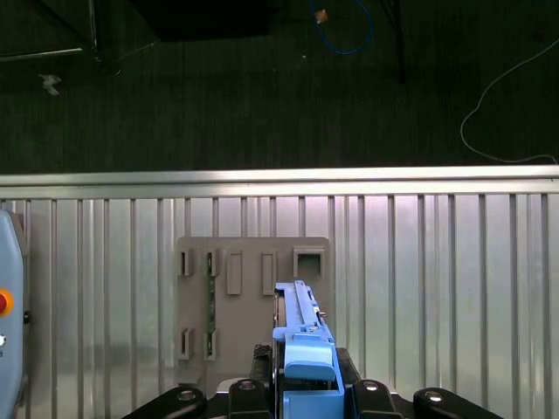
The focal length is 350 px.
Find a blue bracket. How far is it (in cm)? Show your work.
Pixel: (311, 357)
Edges: (284, 353), (335, 346)
Size in the image = √((335 - 284)² + (353 - 346)²) = 51 px
True size ≈ 1.8 cm
Depth = focal length × true size / size in the image = 350 × 1.8 / 51 = 12.4 cm
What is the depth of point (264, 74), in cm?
130.4
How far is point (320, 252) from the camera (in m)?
0.428
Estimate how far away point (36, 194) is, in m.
0.494
